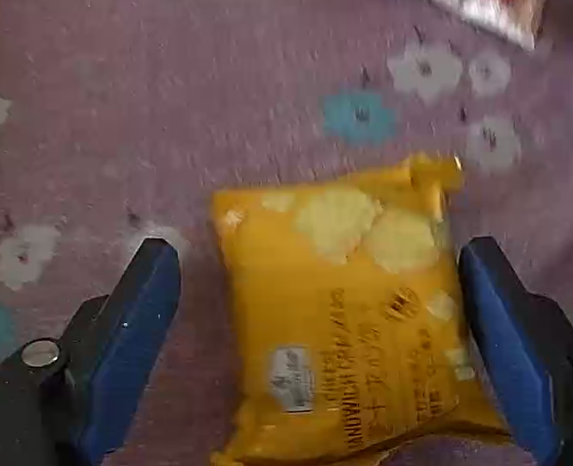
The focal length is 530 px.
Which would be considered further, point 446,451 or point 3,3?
point 3,3

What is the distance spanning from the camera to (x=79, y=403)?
7.4 cm

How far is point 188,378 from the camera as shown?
0.108 metres

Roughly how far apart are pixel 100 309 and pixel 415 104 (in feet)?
0.307

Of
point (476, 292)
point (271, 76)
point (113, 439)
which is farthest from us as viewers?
point (271, 76)

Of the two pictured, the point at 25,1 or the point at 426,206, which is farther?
the point at 25,1

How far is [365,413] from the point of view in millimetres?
93

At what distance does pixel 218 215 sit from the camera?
0.367 ft

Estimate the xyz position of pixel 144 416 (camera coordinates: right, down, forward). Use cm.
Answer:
(-3.0, 4.0, 10.5)

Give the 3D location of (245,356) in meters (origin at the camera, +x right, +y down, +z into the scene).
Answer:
(-0.008, 0.024, 0.100)

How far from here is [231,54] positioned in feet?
0.457

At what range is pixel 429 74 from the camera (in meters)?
0.138

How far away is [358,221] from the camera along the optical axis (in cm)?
10.6

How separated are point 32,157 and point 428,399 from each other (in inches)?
4.27

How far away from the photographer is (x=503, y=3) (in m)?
0.140

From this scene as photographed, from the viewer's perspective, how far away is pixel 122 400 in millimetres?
85

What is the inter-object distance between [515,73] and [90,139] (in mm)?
120

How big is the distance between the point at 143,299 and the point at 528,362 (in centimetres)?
6.7

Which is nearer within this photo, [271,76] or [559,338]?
[559,338]

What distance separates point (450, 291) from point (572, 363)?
3.2 centimetres

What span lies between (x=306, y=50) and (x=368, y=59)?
0.018 metres

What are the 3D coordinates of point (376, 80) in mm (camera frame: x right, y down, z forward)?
(24, -41, 137)

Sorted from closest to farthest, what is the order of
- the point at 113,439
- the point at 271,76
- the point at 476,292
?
the point at 113,439 → the point at 476,292 → the point at 271,76
